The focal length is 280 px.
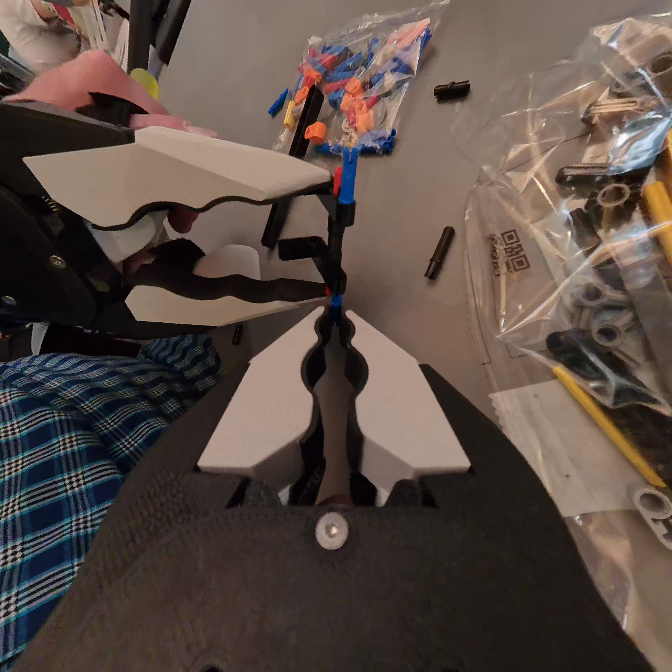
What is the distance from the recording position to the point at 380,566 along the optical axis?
4.5 cm

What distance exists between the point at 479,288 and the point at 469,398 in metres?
0.046

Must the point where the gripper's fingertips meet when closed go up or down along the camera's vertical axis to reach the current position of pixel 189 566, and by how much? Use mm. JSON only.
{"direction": "down", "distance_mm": 52}

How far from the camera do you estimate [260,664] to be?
0.037m

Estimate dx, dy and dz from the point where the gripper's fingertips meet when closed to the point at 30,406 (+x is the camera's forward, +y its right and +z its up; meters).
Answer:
(0.008, -0.174, -0.055)

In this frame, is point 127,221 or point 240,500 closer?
point 240,500

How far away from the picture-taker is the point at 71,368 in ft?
0.696

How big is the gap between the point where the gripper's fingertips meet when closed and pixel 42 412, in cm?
17.7

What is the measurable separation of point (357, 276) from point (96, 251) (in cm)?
12.5

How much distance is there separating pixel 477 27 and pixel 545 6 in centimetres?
2.8

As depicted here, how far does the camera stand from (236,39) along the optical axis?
28.7 centimetres

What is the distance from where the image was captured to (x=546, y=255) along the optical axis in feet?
0.344

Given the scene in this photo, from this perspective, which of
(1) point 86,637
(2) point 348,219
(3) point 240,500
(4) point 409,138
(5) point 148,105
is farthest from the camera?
(4) point 409,138

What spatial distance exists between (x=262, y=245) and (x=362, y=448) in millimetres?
176

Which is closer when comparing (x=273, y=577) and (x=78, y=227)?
(x=273, y=577)

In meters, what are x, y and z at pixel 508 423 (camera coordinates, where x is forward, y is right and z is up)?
(0.097, 0.059, -0.030)

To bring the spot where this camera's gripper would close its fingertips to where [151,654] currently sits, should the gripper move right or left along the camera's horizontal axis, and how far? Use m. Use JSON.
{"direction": "left", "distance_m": 0.025}

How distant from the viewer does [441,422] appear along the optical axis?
2.94 inches

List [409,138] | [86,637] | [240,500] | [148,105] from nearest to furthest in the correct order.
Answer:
[86,637]
[240,500]
[148,105]
[409,138]

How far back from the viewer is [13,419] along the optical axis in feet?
0.503

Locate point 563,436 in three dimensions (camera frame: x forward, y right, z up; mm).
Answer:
(93, 75, -33)

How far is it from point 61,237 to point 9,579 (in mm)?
138

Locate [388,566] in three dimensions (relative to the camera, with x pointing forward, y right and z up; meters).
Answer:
(0.045, 0.008, -0.037)

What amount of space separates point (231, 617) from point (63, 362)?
0.264 metres

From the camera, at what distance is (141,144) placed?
3.56 inches

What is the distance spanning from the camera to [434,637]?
0.039 metres
